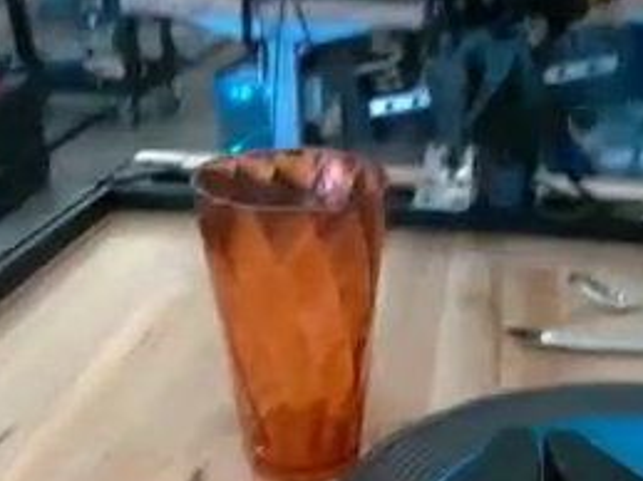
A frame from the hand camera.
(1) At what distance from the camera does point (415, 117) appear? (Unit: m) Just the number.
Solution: 0.575
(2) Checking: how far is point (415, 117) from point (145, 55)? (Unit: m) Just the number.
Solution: 3.476
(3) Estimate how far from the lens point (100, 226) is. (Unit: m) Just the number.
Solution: 0.772
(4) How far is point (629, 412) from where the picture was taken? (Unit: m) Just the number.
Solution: 0.453
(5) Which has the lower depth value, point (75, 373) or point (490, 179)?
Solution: point (75, 373)
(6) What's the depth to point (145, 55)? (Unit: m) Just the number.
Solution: 3.871
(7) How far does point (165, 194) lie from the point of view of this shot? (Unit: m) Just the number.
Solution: 0.799
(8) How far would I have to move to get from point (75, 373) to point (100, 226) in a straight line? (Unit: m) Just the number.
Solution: 0.258
